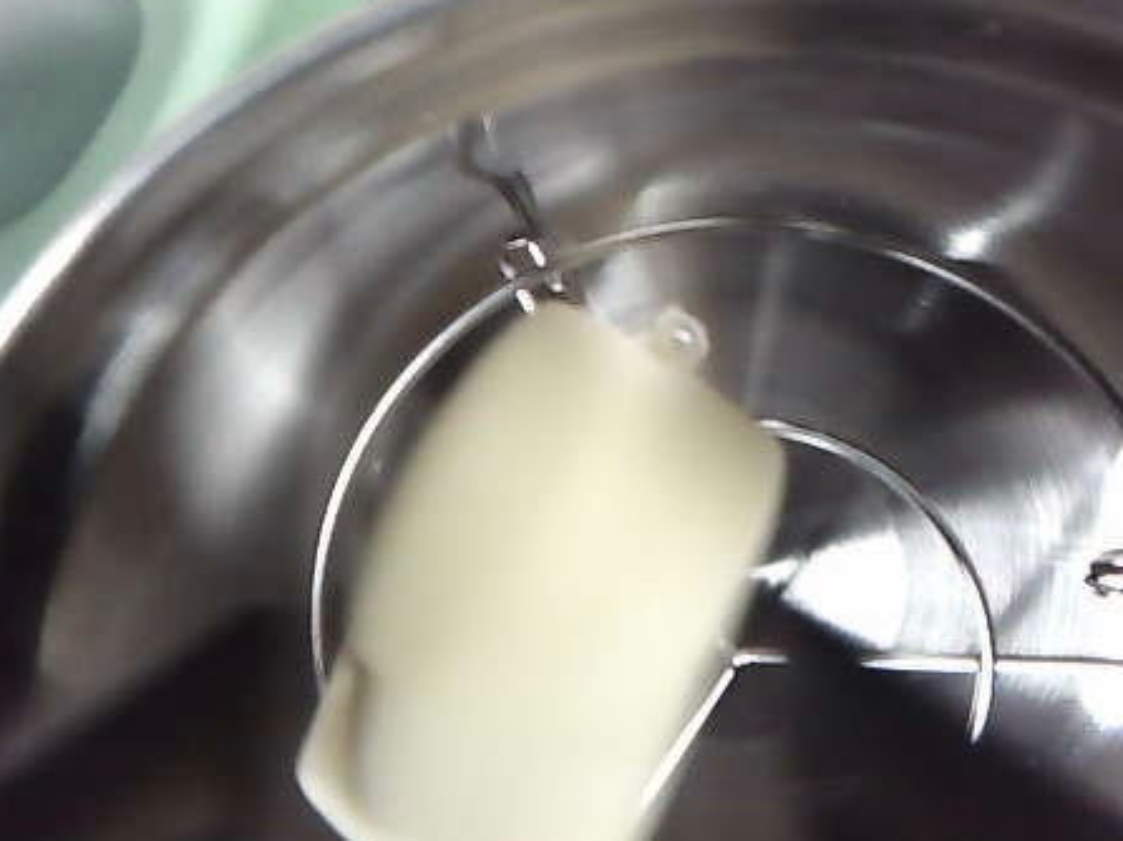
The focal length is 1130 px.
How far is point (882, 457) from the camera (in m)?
0.134
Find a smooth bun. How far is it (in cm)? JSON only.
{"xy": [537, 628], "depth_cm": 10.4}
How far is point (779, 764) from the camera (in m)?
0.140
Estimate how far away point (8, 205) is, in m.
0.137
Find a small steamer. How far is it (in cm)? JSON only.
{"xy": [791, 227], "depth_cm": 12.5}
